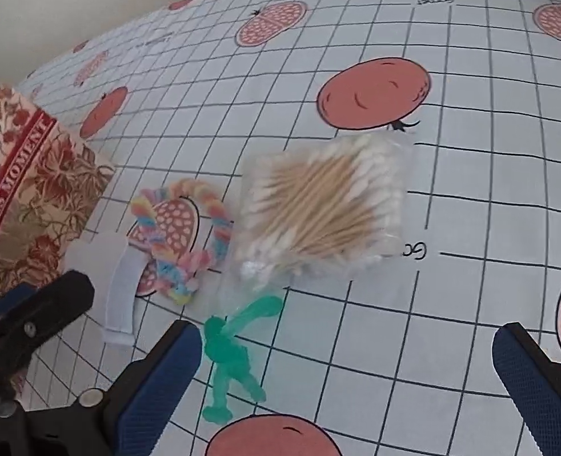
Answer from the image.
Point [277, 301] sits 6.5 in from the camera.
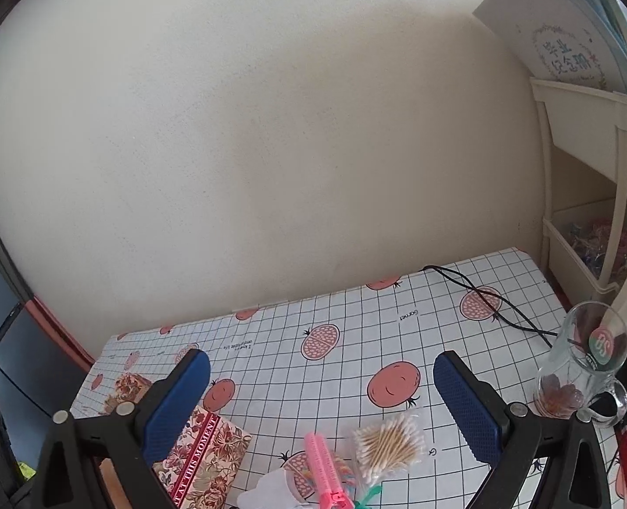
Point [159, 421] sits 2.4 in from the camera.
